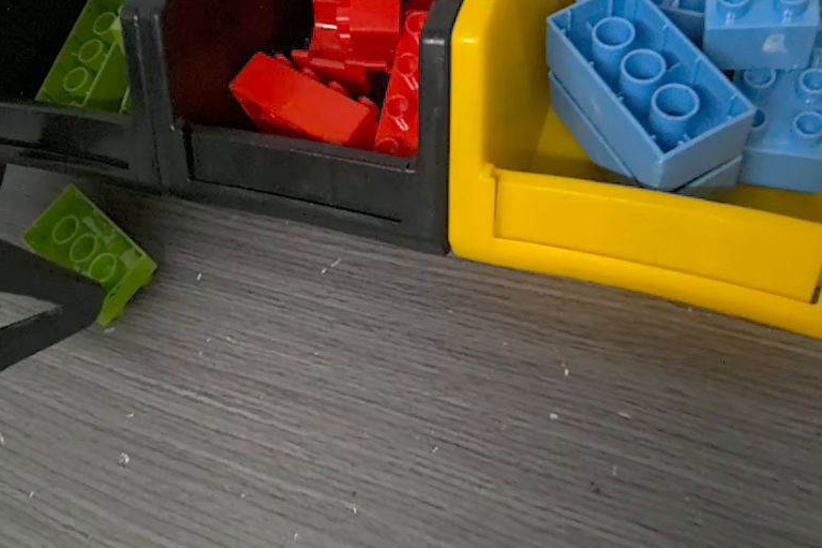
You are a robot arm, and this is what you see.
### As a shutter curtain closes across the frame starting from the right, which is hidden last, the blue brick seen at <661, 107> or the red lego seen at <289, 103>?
the red lego

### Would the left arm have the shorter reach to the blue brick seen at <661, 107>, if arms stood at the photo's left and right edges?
no

